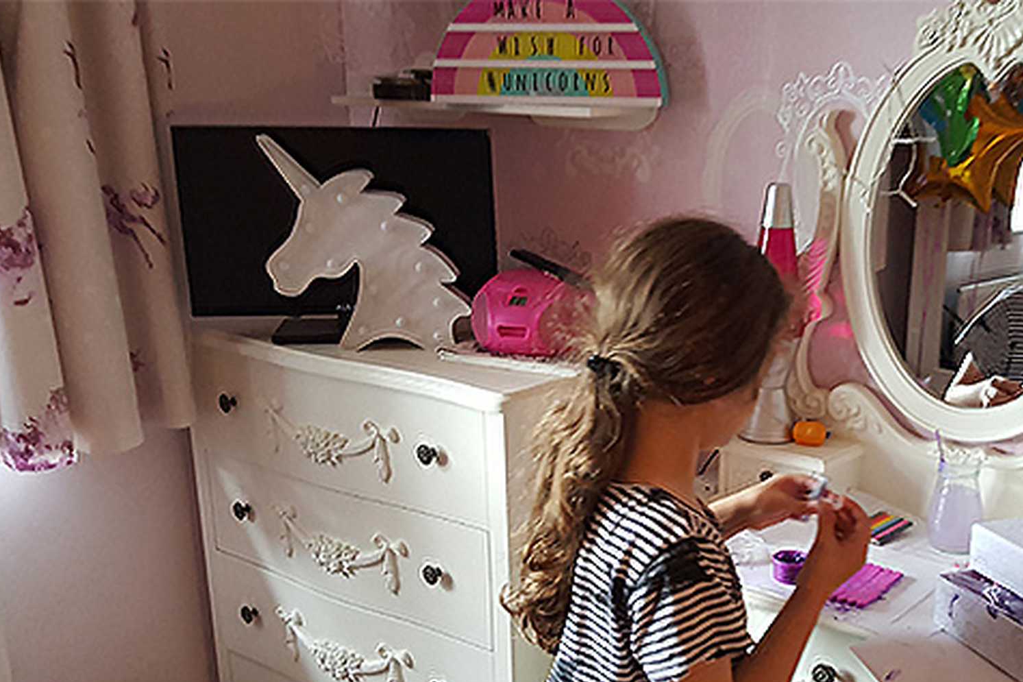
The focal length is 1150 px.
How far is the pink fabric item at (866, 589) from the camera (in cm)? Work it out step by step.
Edge pixels: (829, 602), (904, 575)
Physical span ≈ 9.7 cm
Apparent span = √((904 − 829)² + (602 − 575)²) = 80 px
Distance = focal length × physical span ÷ apparent span = 1150 × 9.7 ÷ 80 = 139.4 cm
